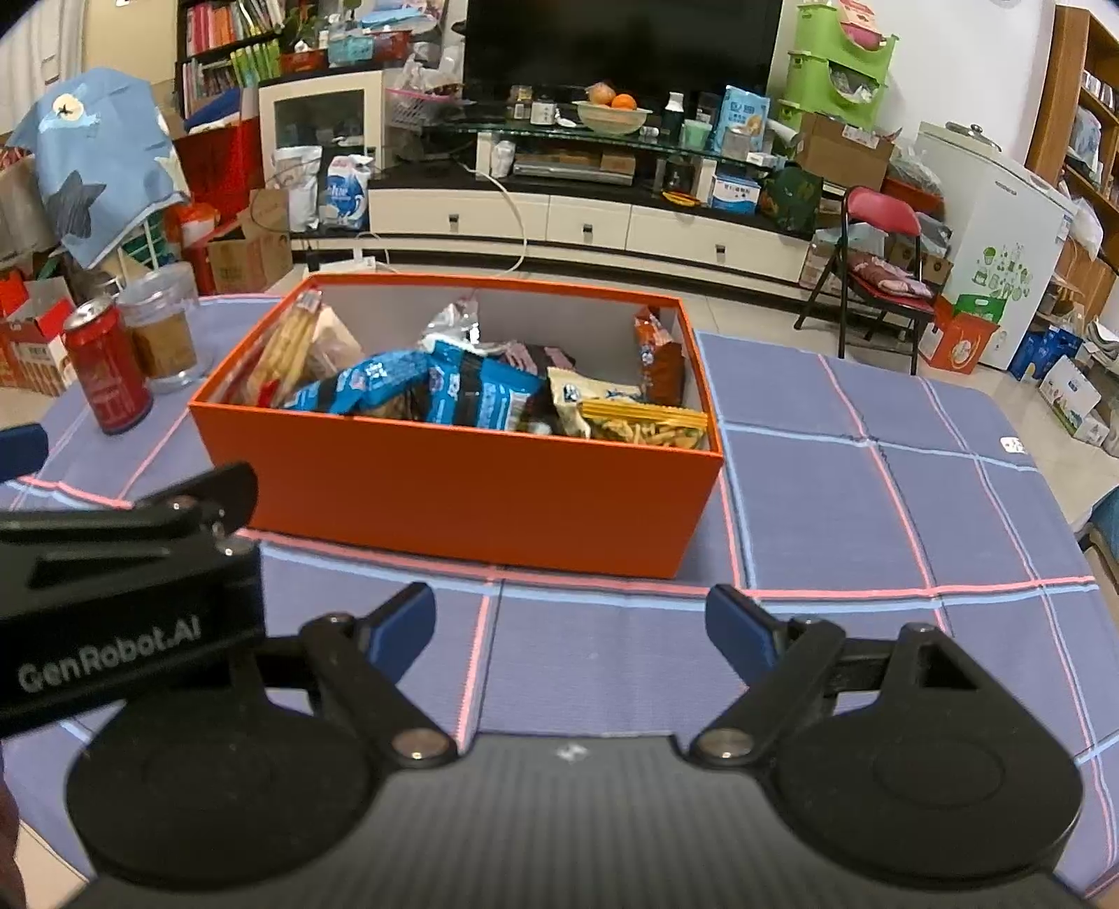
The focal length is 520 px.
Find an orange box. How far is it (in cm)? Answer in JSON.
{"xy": [487, 496], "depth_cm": 25.9}
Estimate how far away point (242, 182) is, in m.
1.30
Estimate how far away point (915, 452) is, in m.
0.43
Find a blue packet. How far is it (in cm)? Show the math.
Pixel: (483, 392)
Endpoints: (429, 379), (523, 412)
Span in the image = √((523 - 429)² + (412 - 379)²) = 100 px
Actual span ≈ 5.9 cm
Distance from the camera = focal length · actual span / span in the image = 520 · 5.9 / 100 = 30.7 cm
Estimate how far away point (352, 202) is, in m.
1.39
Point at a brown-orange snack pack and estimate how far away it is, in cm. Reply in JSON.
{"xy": [662, 354], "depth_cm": 31.0}
